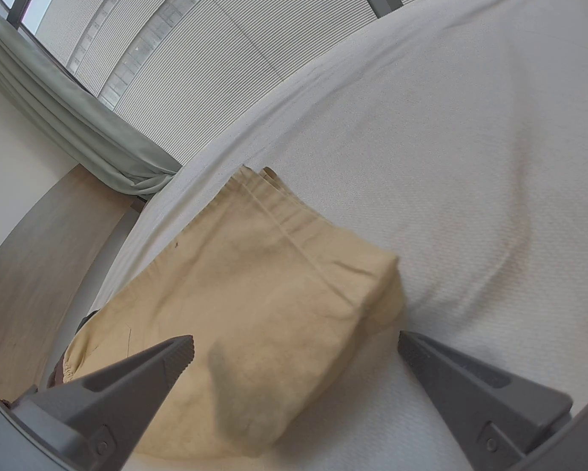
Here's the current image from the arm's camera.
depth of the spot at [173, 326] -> 18.0 cm
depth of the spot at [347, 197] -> 14.7 cm
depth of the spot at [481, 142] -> 9.8 cm
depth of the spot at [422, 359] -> 6.4 cm
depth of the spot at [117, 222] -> 95.7 cm
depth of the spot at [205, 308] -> 16.5 cm
